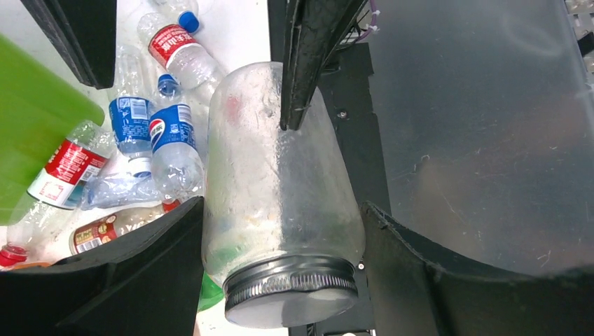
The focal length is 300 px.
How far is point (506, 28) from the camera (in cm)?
54.2
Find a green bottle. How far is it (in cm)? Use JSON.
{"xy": [44, 106], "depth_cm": 39.3}
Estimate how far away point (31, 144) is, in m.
0.407
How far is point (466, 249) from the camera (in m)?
0.458
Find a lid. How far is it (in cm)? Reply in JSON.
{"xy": [291, 290], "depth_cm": 10.0}
